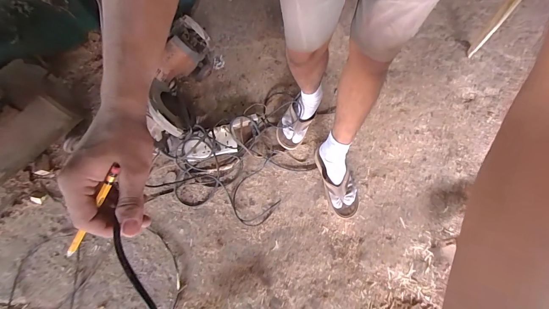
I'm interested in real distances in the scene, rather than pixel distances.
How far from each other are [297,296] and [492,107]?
42.15 inches

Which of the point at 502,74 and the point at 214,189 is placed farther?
the point at 502,74

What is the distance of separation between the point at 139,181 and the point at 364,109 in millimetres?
649

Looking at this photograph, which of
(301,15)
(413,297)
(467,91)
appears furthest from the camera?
(467,91)

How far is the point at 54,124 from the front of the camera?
869mm

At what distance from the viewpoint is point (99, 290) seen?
93.3 cm

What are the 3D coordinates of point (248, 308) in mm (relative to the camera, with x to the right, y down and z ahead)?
(-87, 522, 925)

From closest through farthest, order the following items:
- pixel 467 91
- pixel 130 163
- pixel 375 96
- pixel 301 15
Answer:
pixel 130 163, pixel 301 15, pixel 375 96, pixel 467 91

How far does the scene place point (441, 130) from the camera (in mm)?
1080

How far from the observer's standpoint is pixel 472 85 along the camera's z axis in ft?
3.70

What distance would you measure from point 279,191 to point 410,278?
0.55m

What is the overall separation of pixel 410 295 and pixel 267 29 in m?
1.17

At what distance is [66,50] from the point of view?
3.395 feet

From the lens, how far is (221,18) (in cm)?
119.6

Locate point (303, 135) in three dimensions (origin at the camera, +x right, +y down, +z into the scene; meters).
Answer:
(0.111, -0.073, 1.029)

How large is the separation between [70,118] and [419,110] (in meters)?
1.28

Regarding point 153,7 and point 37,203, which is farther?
point 37,203

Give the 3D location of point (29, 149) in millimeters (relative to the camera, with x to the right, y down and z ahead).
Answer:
(-751, -16, 835)

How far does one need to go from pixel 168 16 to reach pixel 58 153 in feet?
3.36

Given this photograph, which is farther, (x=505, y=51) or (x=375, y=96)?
(x=505, y=51)

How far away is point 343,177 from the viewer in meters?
0.94

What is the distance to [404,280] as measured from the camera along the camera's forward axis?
3.154 ft

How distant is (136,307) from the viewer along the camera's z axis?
3.020 feet
